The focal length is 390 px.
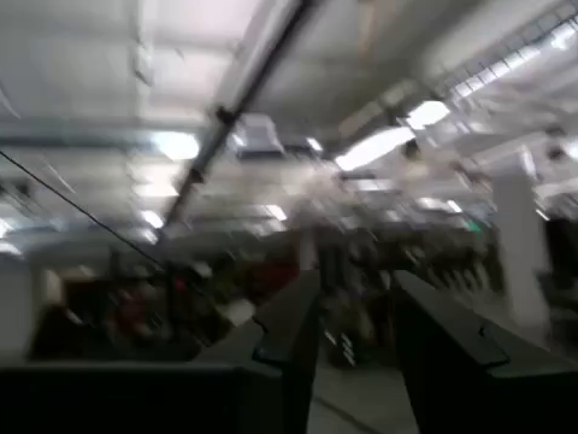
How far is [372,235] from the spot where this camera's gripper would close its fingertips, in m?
5.10

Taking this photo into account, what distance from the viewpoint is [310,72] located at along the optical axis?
3.03 m

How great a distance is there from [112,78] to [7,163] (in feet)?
5.14

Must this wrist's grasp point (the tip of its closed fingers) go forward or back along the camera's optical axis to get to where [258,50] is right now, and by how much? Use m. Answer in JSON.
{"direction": "forward", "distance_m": 2.417}

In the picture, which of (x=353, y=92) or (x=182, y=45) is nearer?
(x=182, y=45)

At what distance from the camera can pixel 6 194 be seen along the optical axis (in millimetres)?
4021

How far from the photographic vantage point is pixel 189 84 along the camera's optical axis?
9.715 feet

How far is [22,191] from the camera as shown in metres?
4.12

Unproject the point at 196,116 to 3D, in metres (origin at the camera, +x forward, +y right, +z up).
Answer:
(3.324, -0.758, 0.836)

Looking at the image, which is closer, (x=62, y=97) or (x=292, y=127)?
(x=62, y=97)

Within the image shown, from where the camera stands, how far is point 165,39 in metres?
2.56

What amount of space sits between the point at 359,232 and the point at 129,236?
9.477 ft

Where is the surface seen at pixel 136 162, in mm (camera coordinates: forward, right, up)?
(3922, -1470, 532)

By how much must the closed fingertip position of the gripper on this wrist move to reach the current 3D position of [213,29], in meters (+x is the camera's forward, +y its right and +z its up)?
(2.372, -0.483, 1.187)

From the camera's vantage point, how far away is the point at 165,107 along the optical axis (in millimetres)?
3217

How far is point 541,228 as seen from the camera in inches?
155.25

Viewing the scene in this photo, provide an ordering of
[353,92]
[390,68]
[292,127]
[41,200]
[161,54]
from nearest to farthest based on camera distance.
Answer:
[161,54] → [390,68] → [353,92] → [292,127] → [41,200]

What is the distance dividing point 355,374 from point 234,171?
2.72 meters

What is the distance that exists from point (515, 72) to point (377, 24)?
3.877ft

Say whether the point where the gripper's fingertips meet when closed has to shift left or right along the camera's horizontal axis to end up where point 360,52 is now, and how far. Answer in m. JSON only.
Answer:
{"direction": "right", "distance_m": 0.506}

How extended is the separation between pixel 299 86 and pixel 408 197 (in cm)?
244.2

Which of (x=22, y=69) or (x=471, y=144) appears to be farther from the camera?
(x=471, y=144)

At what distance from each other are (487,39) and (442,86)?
548mm

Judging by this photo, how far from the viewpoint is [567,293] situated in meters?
3.10

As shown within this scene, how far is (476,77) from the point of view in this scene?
2.96 meters

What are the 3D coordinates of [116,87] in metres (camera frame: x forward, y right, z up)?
(2.980, -1.265, 0.953)

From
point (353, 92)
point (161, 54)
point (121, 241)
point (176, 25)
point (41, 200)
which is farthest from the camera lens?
point (121, 241)
